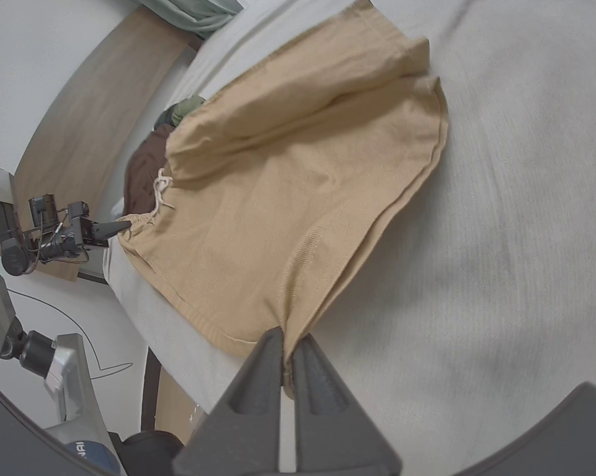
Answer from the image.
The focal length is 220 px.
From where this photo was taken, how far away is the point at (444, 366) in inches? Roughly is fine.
about 4 in
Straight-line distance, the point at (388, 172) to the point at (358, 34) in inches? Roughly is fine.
about 9 in
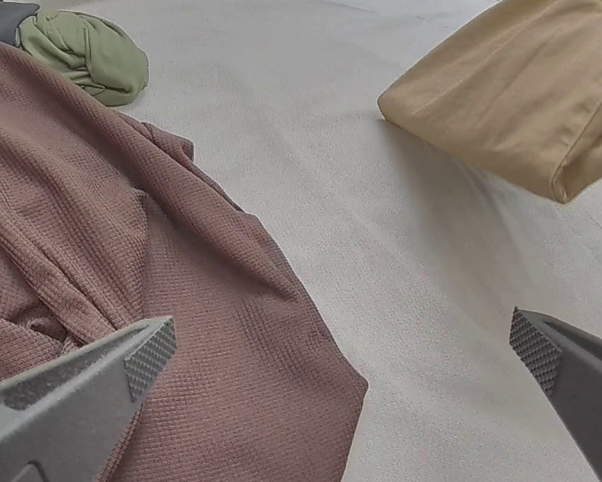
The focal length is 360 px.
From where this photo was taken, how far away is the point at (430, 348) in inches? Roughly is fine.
about 10 in
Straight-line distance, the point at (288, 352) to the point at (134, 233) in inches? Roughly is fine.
about 4 in
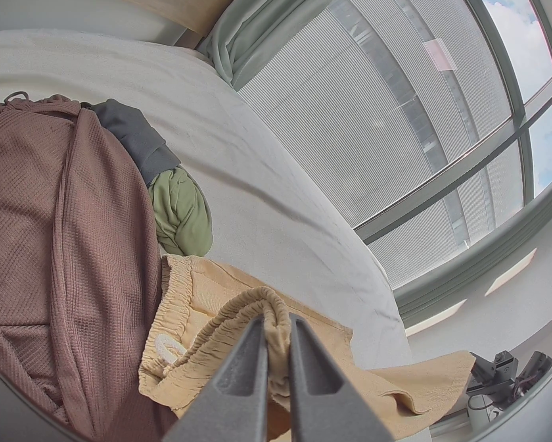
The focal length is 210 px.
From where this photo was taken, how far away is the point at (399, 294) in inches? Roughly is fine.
about 62 in
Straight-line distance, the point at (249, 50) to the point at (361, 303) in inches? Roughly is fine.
about 47 in
